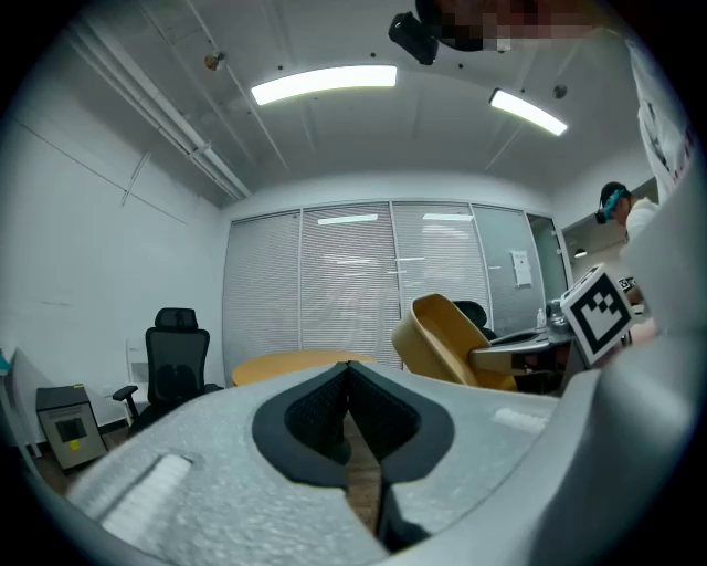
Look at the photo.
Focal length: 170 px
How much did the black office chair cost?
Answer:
The photo cannot show its price.
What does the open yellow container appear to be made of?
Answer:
It appears to be plastic.
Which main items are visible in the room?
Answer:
Office chairs, a yellow bin, tables, ceiling lights, window blinds and a cube with a black-and-white marker.
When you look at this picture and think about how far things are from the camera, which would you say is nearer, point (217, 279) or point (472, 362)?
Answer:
point (472, 362)
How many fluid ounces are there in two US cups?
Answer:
16 US fluid ounces.
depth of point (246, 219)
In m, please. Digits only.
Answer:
2.00
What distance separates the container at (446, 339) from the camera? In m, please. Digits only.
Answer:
0.22
